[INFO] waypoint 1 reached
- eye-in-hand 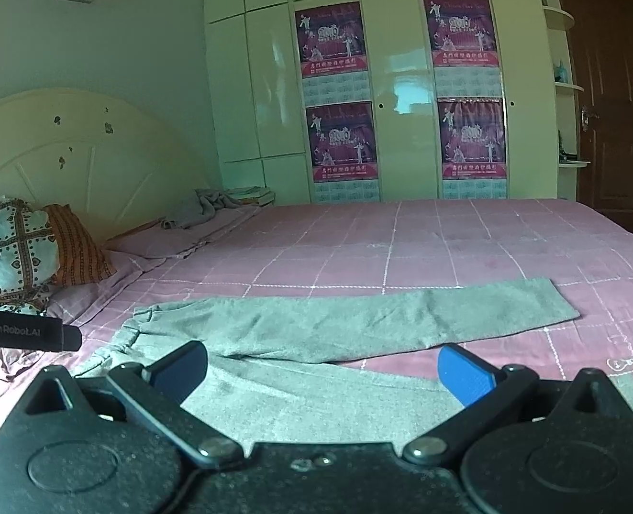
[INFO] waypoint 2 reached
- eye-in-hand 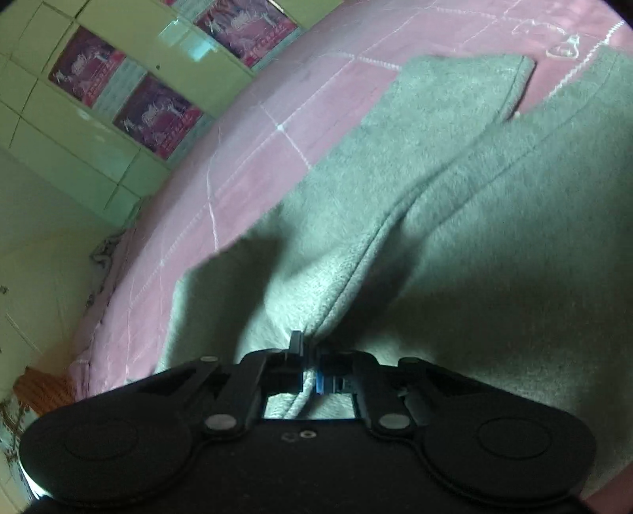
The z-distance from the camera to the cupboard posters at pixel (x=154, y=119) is 1.35 m.
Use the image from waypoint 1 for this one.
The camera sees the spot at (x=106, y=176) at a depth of 1.20 m.
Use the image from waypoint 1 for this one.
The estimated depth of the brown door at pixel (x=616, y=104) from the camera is 1.74 m.
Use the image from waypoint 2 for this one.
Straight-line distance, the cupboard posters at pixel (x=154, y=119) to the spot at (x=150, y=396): 1.78 m.
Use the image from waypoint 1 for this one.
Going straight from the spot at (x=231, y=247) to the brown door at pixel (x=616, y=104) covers 2.75 m.
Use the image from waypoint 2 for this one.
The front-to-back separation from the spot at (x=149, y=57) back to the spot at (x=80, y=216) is 0.30 m.
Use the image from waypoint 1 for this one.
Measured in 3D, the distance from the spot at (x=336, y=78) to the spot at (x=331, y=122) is 0.26 m.
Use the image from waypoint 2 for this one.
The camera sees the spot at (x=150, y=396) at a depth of 0.06 m.
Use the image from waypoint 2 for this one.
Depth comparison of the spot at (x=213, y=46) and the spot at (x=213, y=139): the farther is the spot at (x=213, y=46).
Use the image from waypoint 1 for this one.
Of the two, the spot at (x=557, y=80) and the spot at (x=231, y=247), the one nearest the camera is the spot at (x=231, y=247).
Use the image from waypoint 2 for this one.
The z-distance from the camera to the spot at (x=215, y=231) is 0.37 m.
